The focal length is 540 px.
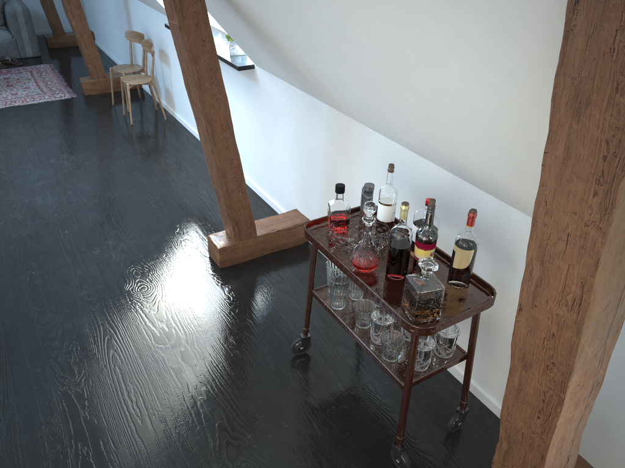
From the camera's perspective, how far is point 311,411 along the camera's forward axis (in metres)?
2.36

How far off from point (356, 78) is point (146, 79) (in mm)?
3529

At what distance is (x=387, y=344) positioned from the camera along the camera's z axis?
2093mm

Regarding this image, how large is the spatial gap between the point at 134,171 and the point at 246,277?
169cm

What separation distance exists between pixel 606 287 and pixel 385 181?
65.6 inches

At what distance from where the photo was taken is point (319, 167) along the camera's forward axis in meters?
3.12

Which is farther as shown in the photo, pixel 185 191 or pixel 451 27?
pixel 185 191

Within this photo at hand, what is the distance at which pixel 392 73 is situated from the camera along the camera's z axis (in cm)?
173

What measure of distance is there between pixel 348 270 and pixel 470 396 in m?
0.94

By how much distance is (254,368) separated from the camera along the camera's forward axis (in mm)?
2553

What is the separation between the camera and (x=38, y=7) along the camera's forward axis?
25.7ft

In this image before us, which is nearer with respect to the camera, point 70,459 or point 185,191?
point 70,459

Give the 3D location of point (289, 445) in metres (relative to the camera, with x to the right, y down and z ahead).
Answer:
(-0.09, 0.86, 2.21)

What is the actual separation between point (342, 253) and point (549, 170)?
1234 millimetres

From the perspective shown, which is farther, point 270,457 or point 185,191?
point 185,191

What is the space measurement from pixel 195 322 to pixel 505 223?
1.62 metres

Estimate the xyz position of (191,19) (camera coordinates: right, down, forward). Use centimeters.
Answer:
(-55, -97, 245)

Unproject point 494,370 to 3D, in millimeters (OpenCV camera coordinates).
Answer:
(775, 583, 2302)

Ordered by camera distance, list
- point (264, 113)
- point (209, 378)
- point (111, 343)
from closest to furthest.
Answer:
point (209, 378), point (111, 343), point (264, 113)

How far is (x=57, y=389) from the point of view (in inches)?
95.4

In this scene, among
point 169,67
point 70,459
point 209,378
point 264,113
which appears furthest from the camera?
point 169,67

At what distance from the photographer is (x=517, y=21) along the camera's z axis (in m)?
1.00

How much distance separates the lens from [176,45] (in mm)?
2570
